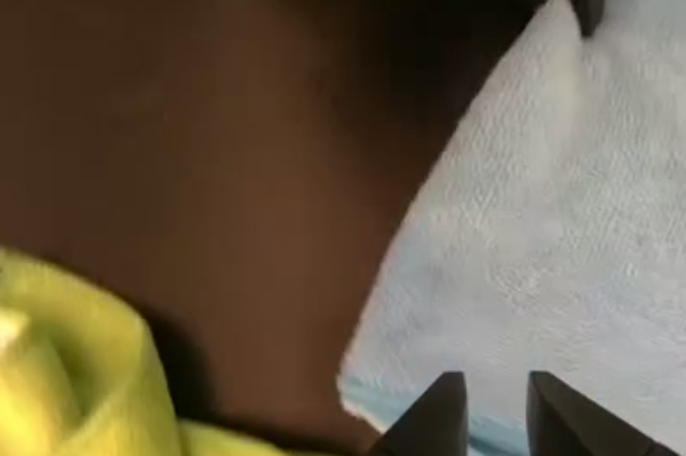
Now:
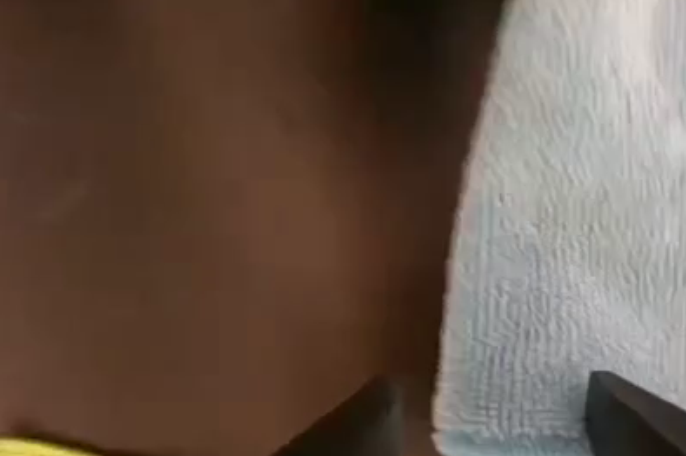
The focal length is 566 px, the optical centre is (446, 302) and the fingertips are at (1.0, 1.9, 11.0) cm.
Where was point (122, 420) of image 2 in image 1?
[132, 273]
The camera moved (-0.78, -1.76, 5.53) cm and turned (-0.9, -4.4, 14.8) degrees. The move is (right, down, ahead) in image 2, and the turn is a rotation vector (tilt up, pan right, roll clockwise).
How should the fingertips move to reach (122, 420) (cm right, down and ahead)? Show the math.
In image 1: (132, 273)
Lens distortion: small
Without the rotation = (132, 273) rotated by (0.9, 4.4, -14.8) degrees = (188, 338)
Disparity in y = 338 - 420 = -82 px
Pixels from centre = 338 - 302 = 36 px
Depth = (focal length × move down - pixels from centre × move ahead) / disparity = (566 × (-1.76) - 36 × 5.53) / (-82) = (-996.16 - 199.08) / (-82) = -1195.24 / (-82) = 14.6 cm
Right of the camera ≈ -8.5 cm
Down from the camera ≈ 3.1 cm
Offset = (right, down, depth) - fingertips = (-8.5, 3.1, 14.6) - (1.0, 1.9, 11.0) = (-9.5, 1.2, 3.6) cm
Between the fingers? no
